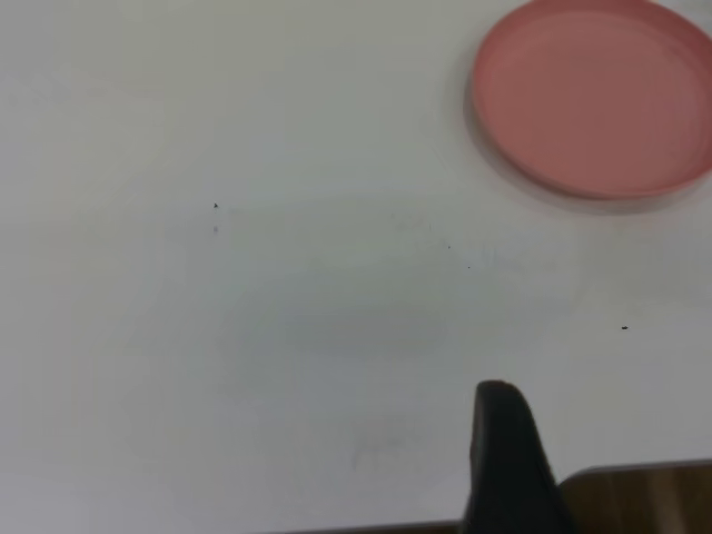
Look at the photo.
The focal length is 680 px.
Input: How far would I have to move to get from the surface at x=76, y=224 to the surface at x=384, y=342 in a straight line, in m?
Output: The real-world distance between the surface at x=76, y=224 and the surface at x=384, y=342 is approximately 0.201 meters.
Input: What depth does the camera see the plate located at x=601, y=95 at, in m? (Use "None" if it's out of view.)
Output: Seen from the camera, the plate located at x=601, y=95 lies at a depth of 0.459 meters.
